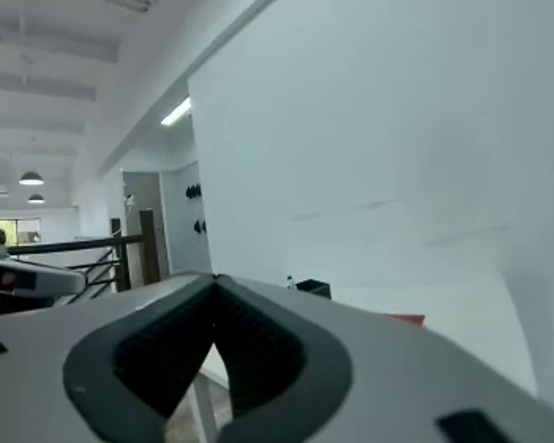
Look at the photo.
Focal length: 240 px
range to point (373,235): 0.85 m
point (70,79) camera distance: 2.49 m
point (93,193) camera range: 4.02 m
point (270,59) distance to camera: 0.97 m
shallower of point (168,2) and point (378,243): Point (378,243)
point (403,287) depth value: 0.81 m
